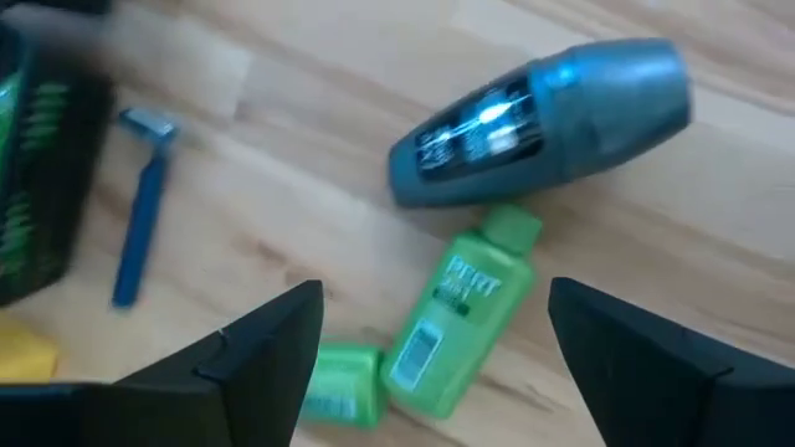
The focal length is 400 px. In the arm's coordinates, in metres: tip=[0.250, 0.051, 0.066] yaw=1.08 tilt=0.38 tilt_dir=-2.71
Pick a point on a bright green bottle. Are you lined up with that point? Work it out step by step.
Bright green bottle: pixel (462, 314)
Where the gripper would land: (474, 253)
Offset right in the image ≈ -0.004 m
Offset up in the image ≈ -0.025 m
Image right, in the arm's axes = (cos(yaw), sin(yaw)) = (cos(1.08), sin(1.08)) = (0.471, 0.882)
Image up, in the arm's axes = (-sin(yaw), cos(yaw)) = (-0.882, 0.471)
Move = offset right × image right + offset up × image up = -0.004 × (0.471, 0.882) + (-0.025) × (-0.882, 0.471) = (0.020, -0.015) m
New position = tip + move = (0.250, 0.051) + (0.020, -0.015) = (0.270, 0.036) m
Distance to move = √(0.020² + (-0.015)²) = 0.025 m
Lined up (within 0.02 m)? 0.025 ≥ 0.02, so no
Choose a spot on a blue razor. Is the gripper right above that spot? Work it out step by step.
Blue razor: pixel (137, 204)
Where the gripper would land: (474, 253)
Offset right in the image ≈ -0.185 m
Offset up in the image ≈ 0.015 m
Image right, in the arm's axes = (cos(yaw), sin(yaw)) = (cos(1.08), sin(1.08)) = (0.471, 0.882)
Image up, in the arm's axes = (-sin(yaw), cos(yaw)) = (-0.882, 0.471)
Move = offset right × image right + offset up × image up = -0.185 × (0.471, 0.882) + 0.015 × (-0.882, 0.471) = (-0.100, -0.156) m
New position = tip + move = (0.250, 0.051) + (-0.100, -0.156) = (0.150, -0.105) m
Distance to move = √((-0.100)² + (-0.156)²) = 0.185 m
Lined up (within 0.02 m)? 0.185 ≥ 0.02, so no
